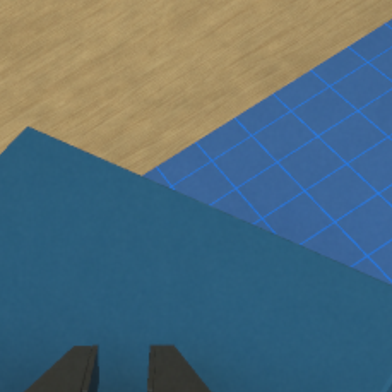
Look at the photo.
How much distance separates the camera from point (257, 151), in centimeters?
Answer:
Around 35.4 cm
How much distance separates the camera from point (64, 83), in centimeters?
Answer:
Around 147.0 cm
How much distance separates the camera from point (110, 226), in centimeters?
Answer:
Around 22.2 cm
